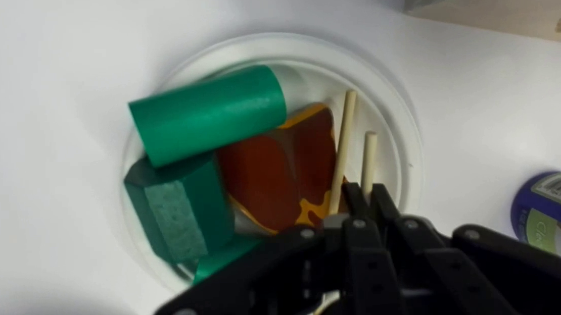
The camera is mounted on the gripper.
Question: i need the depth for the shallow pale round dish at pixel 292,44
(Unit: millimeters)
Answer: 184mm

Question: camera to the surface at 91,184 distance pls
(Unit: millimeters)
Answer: 196mm

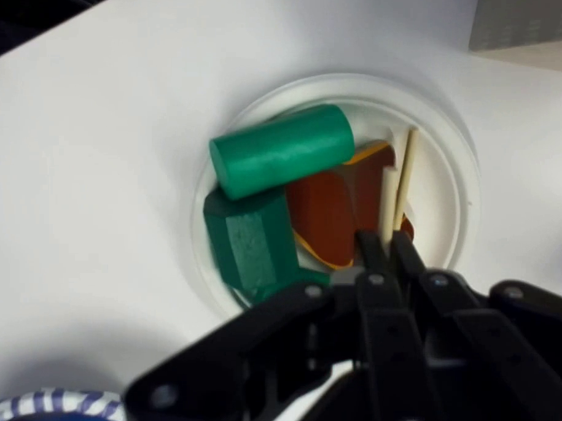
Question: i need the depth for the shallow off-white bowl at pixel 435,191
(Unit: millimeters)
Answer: 246mm

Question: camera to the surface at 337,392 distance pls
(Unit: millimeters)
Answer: 88mm

